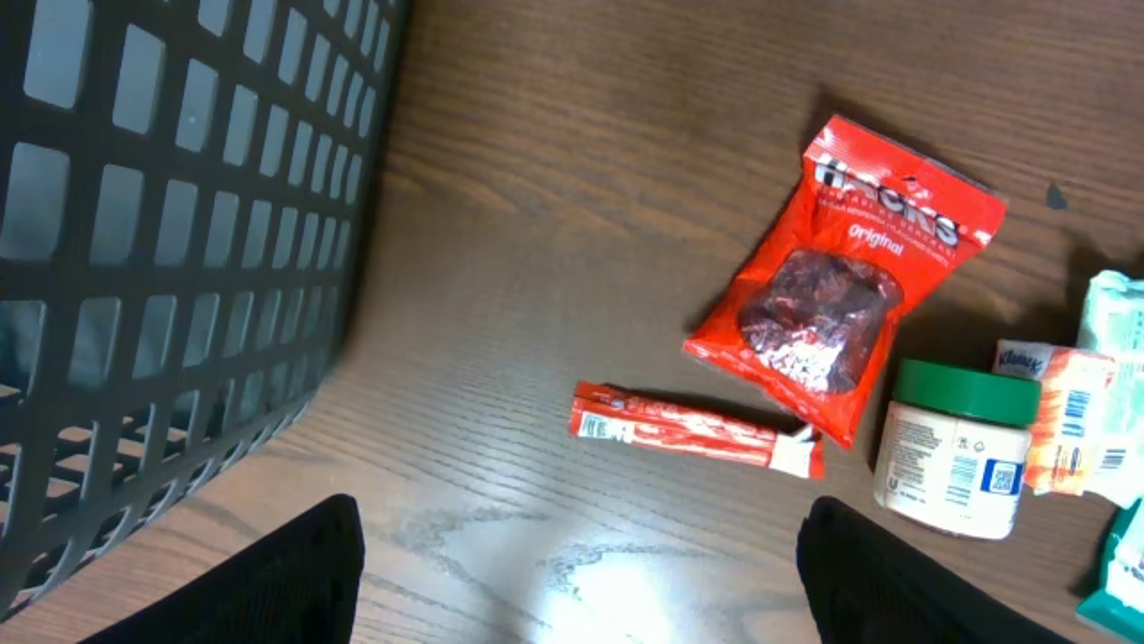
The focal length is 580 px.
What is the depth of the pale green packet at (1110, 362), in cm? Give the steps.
Real size ≈ 13.3 cm
Opposite edges: (1110, 271), (1110, 499)
Size in the image = 499 − 271 = 228 px
Distance from the camera = focal length × real size ÷ size in the image = 580 × 13.3 ÷ 228 = 33.8 cm
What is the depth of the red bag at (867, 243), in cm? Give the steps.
Real size ≈ 15.3 cm
Opposite edges: (772, 394), (922, 157)
Size in the image = √((922 − 772)² + (394 − 157)²) = 280 px
Distance from the camera = focal length × real size ÷ size in the image = 580 × 15.3 ÷ 280 = 31.7 cm
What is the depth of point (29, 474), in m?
0.146
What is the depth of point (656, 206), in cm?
35.3
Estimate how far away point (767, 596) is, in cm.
36.2
